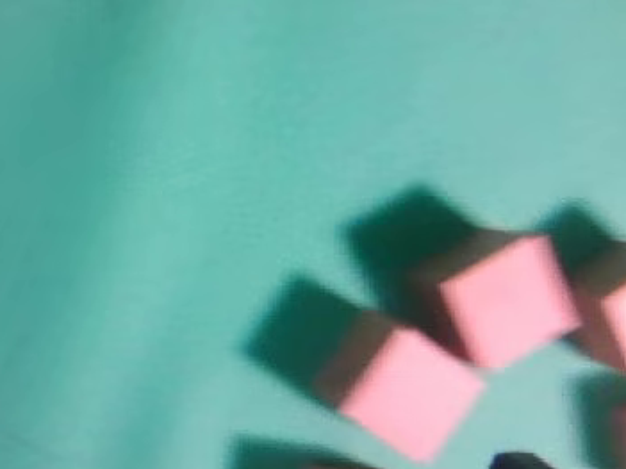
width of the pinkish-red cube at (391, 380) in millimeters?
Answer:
40
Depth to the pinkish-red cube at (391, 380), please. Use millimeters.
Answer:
241
